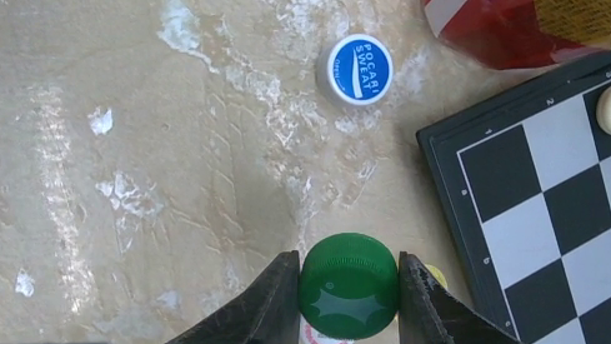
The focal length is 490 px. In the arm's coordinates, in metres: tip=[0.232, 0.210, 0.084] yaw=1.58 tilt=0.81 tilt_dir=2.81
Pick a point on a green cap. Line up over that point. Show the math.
Green cap: pixel (349, 278)
Where the gripper would land: (350, 264)
Error right in the image ≈ -0.006 m
Error up in the image ≈ 0.001 m
Image right, in the arm's axes = (cos(yaw), sin(yaw)) = (cos(1.58), sin(1.58)) = (-0.009, 1.000)
Image up, in the arm's axes = (-sin(yaw), cos(yaw)) = (-1.000, -0.009)
Move = error right * image right + error up * image up = -0.006 * (-0.009, 1.000) + 0.001 * (-1.000, -0.009) = (-0.001, -0.006) m
Target = tip + move = (0.232, 0.210) + (-0.001, -0.006) = (0.231, 0.204) m
Length of the move = sqrt((-0.001)^2 + (-0.006)^2) = 0.006 m
Lined up before moving (within 0.02 m)? 0.006 < 0.02, so yes
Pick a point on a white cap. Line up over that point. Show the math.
White cap: pixel (354, 69)
Where the gripper would land: (350, 264)
Error right in the image ≈ 0.021 m
Error up in the image ≈ 0.067 m
Image right, in the arm's axes = (cos(yaw), sin(yaw)) = (cos(1.58), sin(1.58)) = (-0.009, 1.000)
Image up, in the arm's axes = (-sin(yaw), cos(yaw)) = (-1.000, -0.009)
Move = error right * image right + error up * image up = 0.021 * (-0.009, 1.000) + 0.067 * (-1.000, -0.009) = (-0.067, 0.020) m
Target = tip + move = (0.232, 0.210) + (-0.067, 0.020) = (0.165, 0.230) m
Length of the move = sqrt((-0.067)^2 + 0.020^2) = 0.070 m
Lined up before moving (within 0.02 m)? 0.070 >= 0.02, so no
